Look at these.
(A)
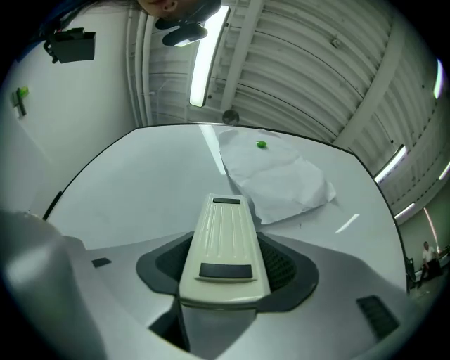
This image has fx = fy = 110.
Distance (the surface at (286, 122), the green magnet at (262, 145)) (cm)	144
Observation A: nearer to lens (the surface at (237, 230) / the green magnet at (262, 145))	surface at (237, 230)
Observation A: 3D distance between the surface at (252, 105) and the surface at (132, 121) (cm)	213
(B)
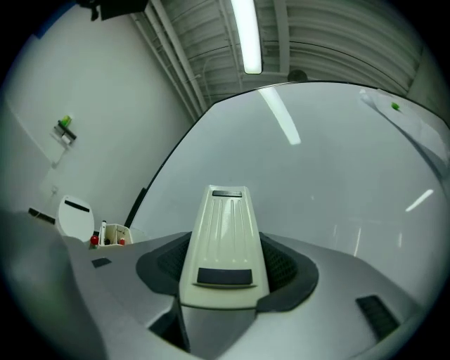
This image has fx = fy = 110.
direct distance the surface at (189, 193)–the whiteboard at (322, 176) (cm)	24
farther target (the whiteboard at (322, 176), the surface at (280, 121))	surface at (280, 121)
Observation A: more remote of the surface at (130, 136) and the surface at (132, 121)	surface at (132, 121)
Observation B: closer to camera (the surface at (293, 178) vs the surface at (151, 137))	surface at (293, 178)
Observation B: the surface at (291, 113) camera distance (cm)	20
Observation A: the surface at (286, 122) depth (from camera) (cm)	127
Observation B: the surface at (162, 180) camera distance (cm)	34
